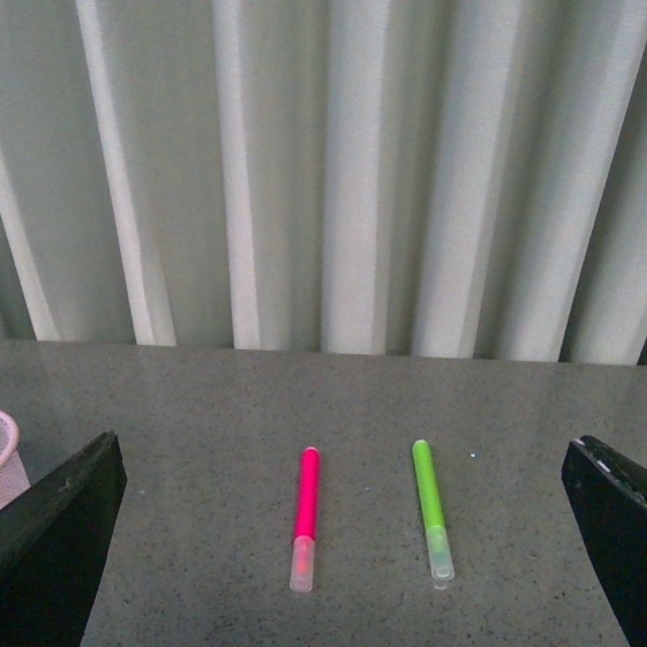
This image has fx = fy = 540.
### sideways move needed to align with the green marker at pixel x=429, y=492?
right: 10.3 centimetres

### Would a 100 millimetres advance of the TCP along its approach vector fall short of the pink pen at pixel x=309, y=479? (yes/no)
yes

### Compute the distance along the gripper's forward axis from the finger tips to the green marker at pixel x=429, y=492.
23.3 centimetres

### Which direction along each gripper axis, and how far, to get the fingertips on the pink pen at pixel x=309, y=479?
right: 0.7 centimetres / down: 26.3 centimetres / forward: 25.0 centimetres

